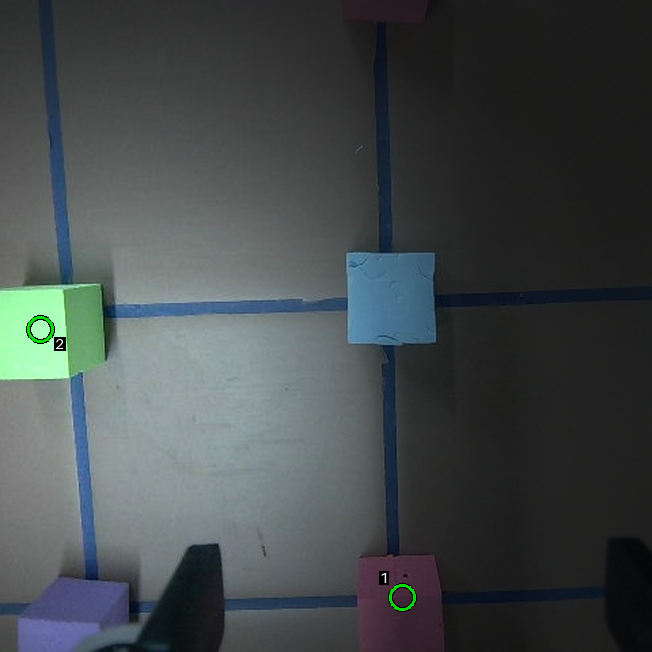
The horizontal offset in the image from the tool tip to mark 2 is 22.2 centimeters left.
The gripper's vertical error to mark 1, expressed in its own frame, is 16.0 centimeters down.
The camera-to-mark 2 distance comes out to 41.0 centimeters.
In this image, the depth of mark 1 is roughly 43.9 centimeters.
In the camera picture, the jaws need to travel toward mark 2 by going up.
